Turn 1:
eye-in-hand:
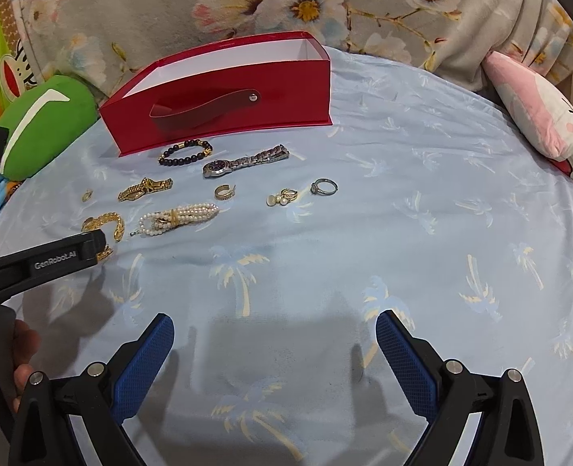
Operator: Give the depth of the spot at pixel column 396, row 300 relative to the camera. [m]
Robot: 0.145
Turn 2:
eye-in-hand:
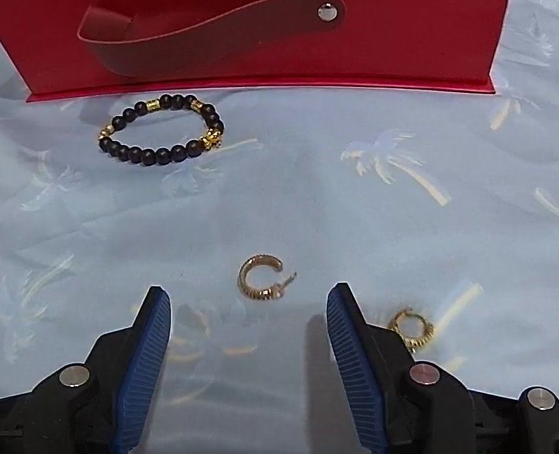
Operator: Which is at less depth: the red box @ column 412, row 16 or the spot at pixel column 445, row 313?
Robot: spot at pixel column 445, row 313
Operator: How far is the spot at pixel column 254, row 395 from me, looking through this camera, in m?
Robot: 0.125
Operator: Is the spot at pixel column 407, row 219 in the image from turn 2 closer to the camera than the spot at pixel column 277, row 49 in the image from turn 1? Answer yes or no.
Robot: yes
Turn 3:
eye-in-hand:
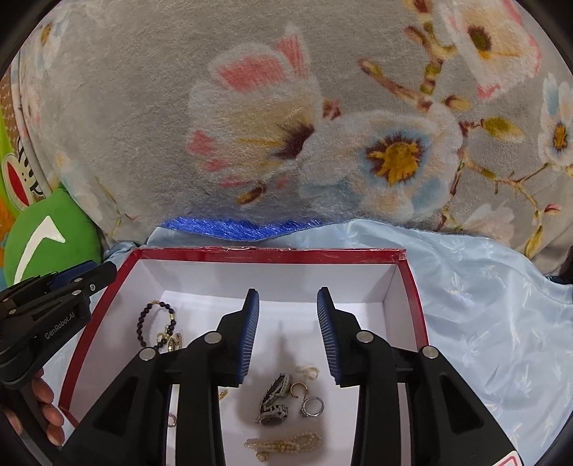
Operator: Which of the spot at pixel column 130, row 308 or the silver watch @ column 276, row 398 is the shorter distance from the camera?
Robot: silver watch @ column 276, row 398
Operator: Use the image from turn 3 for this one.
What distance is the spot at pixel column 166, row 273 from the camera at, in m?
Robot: 0.265
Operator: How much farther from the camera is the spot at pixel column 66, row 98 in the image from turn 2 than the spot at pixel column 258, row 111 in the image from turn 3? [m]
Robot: 0.041
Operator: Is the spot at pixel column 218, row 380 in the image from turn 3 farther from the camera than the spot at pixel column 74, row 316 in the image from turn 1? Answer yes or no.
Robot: no
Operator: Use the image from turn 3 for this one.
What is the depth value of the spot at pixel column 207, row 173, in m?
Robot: 0.282
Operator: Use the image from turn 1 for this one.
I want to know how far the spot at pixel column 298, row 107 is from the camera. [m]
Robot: 0.290
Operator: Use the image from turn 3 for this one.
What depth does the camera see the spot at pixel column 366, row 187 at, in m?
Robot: 0.263
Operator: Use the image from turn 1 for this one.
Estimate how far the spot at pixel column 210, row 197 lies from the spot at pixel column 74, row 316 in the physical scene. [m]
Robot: 0.166
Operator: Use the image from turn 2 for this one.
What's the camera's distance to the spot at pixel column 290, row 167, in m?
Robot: 0.185
